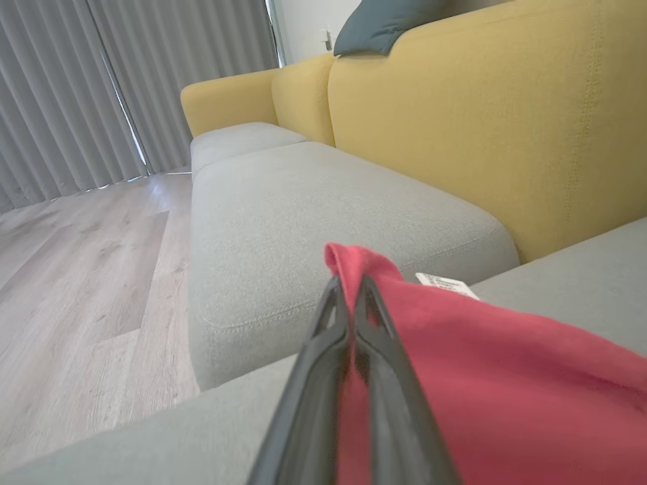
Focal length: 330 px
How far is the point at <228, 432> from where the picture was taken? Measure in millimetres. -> ~257 millimetres
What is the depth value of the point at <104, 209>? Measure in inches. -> ~96 inches
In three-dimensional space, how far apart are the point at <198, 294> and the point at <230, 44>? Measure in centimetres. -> ~321 centimetres
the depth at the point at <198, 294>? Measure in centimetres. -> ~52 centimetres
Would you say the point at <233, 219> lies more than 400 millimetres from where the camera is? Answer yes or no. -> yes
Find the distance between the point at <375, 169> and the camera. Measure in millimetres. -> ~877 millimetres
